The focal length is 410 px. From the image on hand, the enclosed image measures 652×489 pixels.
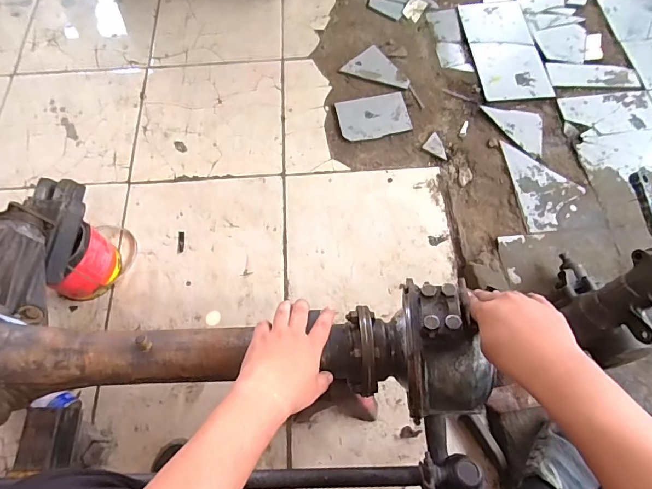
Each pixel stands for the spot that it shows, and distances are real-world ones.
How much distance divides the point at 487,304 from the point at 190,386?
2.118ft

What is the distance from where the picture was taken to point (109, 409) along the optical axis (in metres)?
0.836

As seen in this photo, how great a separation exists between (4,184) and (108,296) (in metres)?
0.415

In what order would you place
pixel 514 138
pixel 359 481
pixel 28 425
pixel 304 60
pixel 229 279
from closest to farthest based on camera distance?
pixel 359 481, pixel 28 425, pixel 229 279, pixel 514 138, pixel 304 60

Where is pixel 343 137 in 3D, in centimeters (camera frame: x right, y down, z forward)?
(4.6, -27.9, 106.5)

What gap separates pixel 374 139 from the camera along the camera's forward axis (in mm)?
1051

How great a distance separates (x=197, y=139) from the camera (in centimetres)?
105.9

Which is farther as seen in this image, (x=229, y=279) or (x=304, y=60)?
(x=304, y=60)

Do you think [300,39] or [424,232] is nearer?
[424,232]

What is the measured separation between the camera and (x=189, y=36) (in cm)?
116.3

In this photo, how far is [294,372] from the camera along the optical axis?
444 millimetres

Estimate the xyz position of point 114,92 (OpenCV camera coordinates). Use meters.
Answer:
(-0.576, -0.413, 1.106)

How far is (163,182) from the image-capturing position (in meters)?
1.021

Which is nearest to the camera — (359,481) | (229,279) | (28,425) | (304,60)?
(359,481)

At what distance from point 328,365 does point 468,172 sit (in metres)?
0.677

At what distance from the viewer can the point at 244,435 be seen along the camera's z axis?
1.235 feet

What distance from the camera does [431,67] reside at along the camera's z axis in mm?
1131

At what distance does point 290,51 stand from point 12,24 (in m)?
0.793

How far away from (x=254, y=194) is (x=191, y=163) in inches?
7.33

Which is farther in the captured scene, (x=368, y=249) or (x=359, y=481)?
(x=368, y=249)

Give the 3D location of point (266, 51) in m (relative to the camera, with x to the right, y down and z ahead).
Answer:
(-0.168, -0.545, 1.150)

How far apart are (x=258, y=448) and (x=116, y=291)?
2.247 ft

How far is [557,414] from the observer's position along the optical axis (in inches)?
14.58
